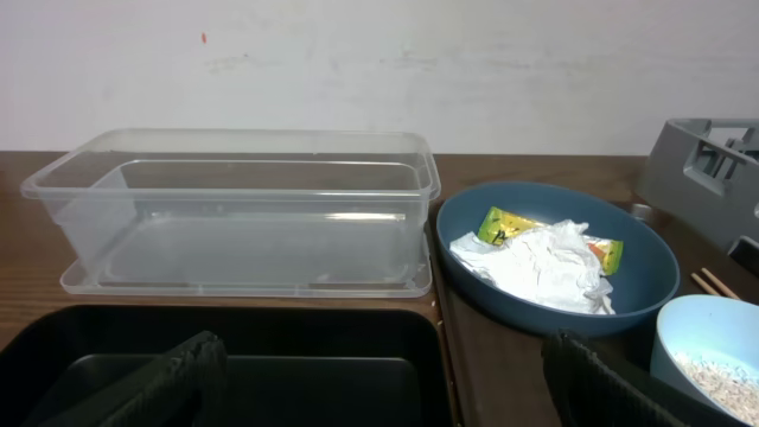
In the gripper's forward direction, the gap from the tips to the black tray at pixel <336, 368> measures 12.9 cm.
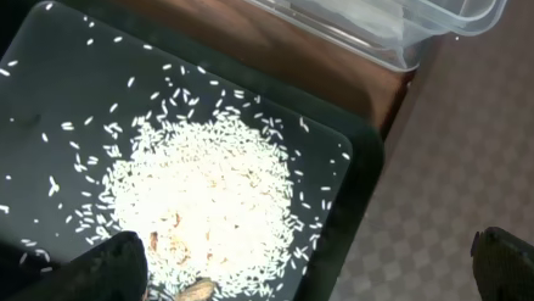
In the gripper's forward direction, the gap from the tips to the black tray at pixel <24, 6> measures 19.7 cm.
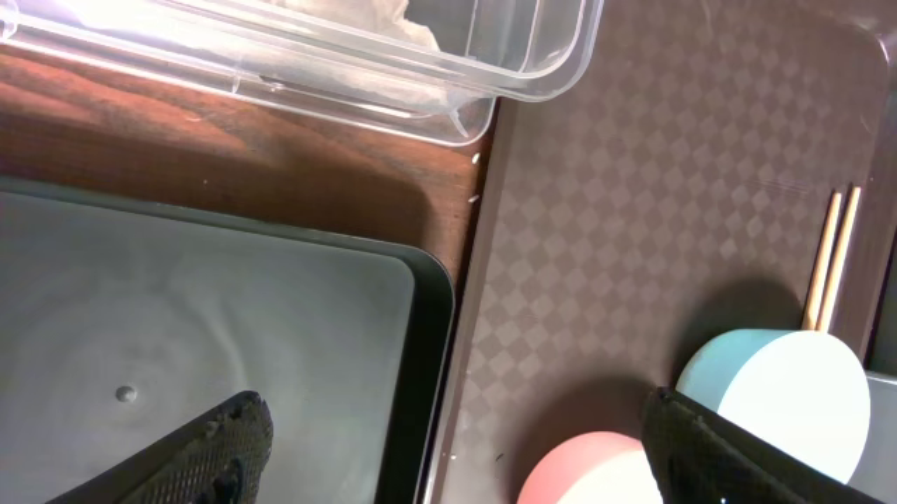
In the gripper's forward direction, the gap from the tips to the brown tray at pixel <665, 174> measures 19.7 cm.
